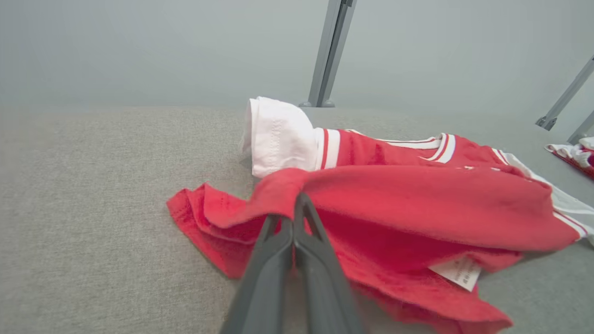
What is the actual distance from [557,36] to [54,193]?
127.3cm

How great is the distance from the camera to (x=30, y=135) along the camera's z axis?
10.19 inches

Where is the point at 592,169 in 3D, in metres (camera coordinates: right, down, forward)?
(0.447, 0.003, 0.380)

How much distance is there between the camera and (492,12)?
2.362 feet

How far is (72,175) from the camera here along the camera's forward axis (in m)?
0.220

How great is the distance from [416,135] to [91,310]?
403mm

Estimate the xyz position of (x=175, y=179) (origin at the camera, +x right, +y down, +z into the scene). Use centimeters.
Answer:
(-10.6, 1.1, 23.3)

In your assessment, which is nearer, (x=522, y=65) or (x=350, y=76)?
(x=350, y=76)

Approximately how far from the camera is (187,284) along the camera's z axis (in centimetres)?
16.4

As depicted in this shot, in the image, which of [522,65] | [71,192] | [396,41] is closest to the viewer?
[71,192]

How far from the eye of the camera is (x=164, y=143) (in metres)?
0.275

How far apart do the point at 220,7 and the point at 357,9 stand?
31.1cm

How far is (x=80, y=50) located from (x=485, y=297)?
721 mm

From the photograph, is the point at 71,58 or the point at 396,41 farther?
the point at 396,41

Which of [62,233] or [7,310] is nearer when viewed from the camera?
[7,310]

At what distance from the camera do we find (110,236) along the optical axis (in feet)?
0.591

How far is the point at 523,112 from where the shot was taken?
3.323ft

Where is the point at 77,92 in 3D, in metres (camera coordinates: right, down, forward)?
(-0.457, -0.157, 0.551)

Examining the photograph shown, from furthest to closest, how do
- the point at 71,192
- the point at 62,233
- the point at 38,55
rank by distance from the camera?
1. the point at 38,55
2. the point at 71,192
3. the point at 62,233

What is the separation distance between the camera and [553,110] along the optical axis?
1.035 metres

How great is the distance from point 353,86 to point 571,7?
0.713 meters

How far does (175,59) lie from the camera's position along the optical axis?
22.51 inches

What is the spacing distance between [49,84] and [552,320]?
0.826m
